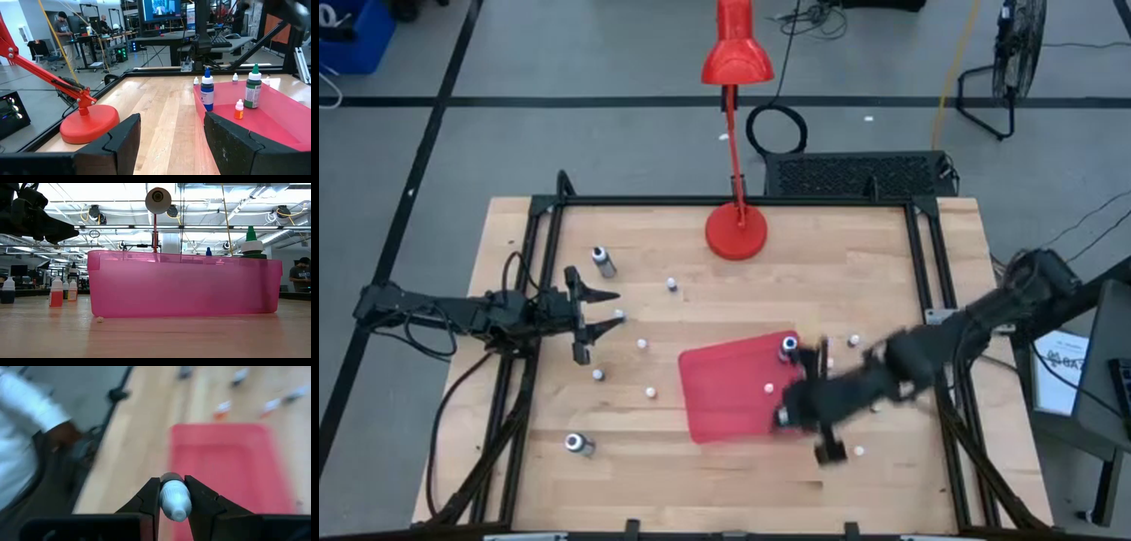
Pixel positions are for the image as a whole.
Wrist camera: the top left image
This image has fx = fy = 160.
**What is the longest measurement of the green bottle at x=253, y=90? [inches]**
Around 4.6 inches long.

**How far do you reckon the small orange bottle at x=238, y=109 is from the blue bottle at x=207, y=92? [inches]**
Best guess: 3.3 inches.

